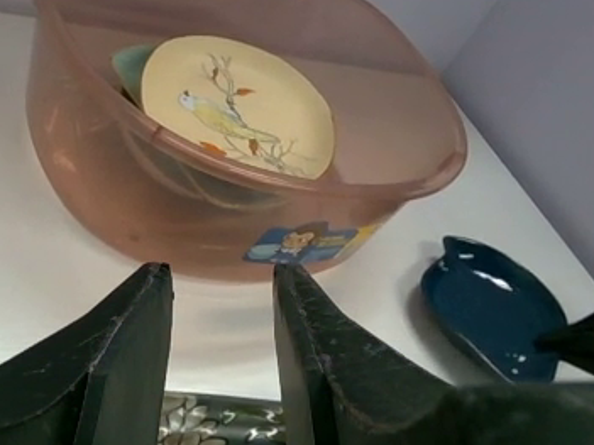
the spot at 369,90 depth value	0.748 meters
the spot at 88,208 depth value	0.531 meters
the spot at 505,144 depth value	1.027 meters
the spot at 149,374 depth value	0.112 meters
